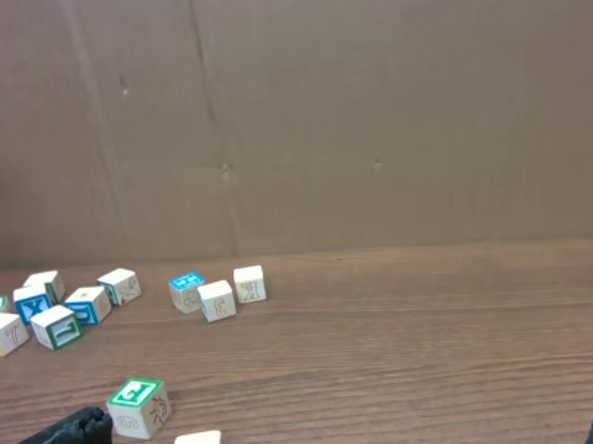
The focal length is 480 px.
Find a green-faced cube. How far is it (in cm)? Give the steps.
Position in the image: (139, 402)
Edge pixels: (120, 388), (160, 428)
Size in the image = √((160 − 120)² + (428 − 388)²) = 57 px
Physical size ≈ 4.3 cm
Distance from the camera = focal length × physical size ÷ size in the image = 480 × 4.3 ÷ 57 = 36.2 cm
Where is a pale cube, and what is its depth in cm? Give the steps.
Position in the image: (216, 301)
Edge pixels: (213, 284), (221, 319)
Size in the image = √((221 − 213)² + (319 − 284)²) = 36 px
Physical size ≈ 3.8 cm
Distance from the camera = focal length × physical size ÷ size in the image = 480 × 3.8 ÷ 36 = 50.7 cm
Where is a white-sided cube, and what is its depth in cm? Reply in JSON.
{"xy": [0, 333], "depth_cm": 45.0}
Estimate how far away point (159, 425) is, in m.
0.357
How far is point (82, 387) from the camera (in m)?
0.408
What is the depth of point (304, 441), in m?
0.339
